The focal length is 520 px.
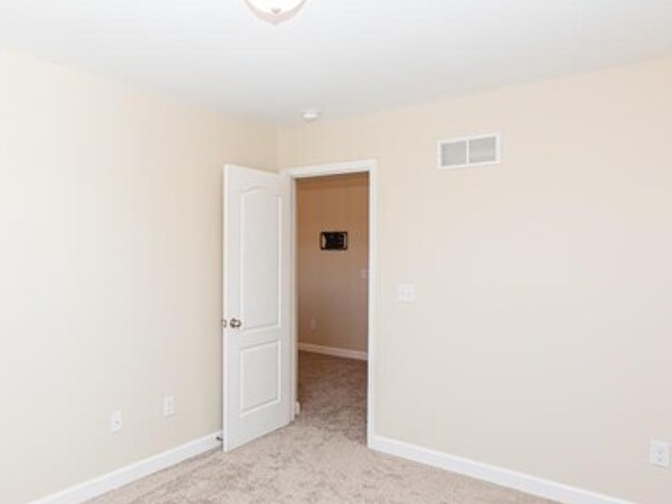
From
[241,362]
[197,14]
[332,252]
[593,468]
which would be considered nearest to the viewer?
[197,14]

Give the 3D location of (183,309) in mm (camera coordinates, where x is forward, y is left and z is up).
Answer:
(3370, 1022, -387)

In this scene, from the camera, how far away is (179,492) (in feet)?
9.33

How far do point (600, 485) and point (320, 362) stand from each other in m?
3.92

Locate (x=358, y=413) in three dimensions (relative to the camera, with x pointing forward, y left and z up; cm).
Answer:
(452, -18, -139)

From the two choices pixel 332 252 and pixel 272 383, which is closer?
pixel 272 383

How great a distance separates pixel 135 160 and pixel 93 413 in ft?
4.91

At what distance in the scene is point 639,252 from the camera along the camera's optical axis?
2919 mm

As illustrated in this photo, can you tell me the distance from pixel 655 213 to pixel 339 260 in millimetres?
4509

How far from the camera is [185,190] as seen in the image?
3382 millimetres

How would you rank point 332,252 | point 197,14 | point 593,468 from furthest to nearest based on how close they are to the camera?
point 332,252 > point 593,468 > point 197,14

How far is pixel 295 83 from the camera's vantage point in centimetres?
304

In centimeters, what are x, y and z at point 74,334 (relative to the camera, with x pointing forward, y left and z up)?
(268, 143, -45)

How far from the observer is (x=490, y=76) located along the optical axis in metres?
3.06

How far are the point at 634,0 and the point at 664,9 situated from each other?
18 cm

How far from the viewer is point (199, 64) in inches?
105

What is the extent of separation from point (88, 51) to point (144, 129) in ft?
2.18

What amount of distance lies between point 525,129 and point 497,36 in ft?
2.79

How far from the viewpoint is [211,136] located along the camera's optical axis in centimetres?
358

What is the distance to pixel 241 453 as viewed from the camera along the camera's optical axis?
347 centimetres

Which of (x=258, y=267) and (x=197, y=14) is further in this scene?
(x=258, y=267)

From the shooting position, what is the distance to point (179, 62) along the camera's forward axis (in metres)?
2.65

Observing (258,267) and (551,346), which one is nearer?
(551,346)
